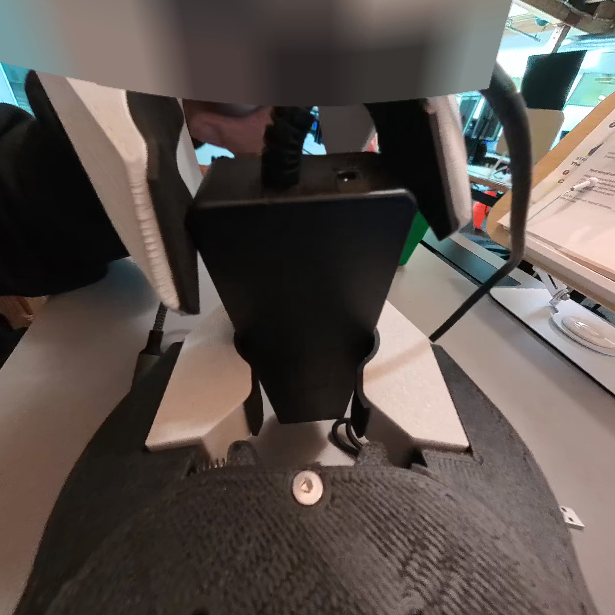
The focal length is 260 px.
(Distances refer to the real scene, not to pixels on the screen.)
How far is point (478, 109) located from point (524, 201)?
10.981 feet

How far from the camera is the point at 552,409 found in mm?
257

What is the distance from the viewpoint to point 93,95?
0.150 feet

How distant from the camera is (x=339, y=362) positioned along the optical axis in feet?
0.335

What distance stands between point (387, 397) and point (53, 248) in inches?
11.82

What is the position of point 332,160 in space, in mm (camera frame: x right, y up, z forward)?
(6, 35, 62)

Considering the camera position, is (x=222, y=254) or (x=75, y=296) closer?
(x=222, y=254)

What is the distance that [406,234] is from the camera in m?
0.060

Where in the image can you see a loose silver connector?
[570, 519]

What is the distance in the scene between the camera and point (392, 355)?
85 mm

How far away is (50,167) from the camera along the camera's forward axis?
0.188 metres

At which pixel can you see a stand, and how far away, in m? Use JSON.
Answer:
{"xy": [586, 274], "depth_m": 0.269}

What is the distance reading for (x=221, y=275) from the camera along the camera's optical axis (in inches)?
2.56

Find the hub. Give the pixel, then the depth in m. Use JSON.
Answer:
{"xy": [299, 266], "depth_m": 0.065}

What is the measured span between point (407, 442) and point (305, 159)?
73 mm

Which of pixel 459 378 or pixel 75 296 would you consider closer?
pixel 459 378

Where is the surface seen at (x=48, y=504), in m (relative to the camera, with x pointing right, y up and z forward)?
(-0.142, -0.108, 0.142)

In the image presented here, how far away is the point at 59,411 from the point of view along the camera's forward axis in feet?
0.586

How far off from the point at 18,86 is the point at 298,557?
242.69 inches

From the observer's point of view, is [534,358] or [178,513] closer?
[178,513]
